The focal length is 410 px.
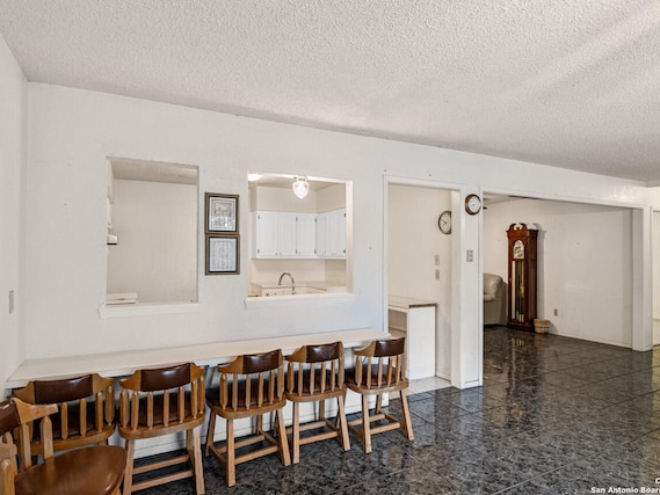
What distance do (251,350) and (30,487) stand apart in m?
1.39

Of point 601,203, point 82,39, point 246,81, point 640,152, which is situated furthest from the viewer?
point 601,203

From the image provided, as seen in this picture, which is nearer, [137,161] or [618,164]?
[137,161]

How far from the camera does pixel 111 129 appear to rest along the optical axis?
290 centimetres

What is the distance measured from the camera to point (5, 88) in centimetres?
220

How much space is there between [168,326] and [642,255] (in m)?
6.42

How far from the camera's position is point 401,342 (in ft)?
9.94

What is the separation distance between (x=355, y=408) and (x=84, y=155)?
290 centimetres

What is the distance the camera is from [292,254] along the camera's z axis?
6.51 meters

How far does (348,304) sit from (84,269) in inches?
80.1

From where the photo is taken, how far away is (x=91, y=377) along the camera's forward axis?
2224mm

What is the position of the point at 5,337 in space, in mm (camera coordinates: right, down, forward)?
(-1715, 479, 2252)

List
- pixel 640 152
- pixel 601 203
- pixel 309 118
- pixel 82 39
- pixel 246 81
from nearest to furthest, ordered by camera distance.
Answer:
pixel 82 39
pixel 246 81
pixel 309 118
pixel 640 152
pixel 601 203

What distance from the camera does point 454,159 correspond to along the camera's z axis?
14.0ft

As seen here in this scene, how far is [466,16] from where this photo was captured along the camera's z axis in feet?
6.06

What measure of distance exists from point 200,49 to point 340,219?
4.05 m

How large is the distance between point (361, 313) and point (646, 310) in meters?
4.90

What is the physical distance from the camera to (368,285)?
3.78m

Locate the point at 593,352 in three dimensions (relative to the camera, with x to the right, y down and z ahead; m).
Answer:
(3.81, 1.53, 5.83)

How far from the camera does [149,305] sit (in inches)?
118

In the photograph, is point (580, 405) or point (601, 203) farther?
point (601, 203)

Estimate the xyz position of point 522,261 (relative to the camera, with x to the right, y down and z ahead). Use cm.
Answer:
(353, 26, 742)

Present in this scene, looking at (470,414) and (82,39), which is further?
(470,414)
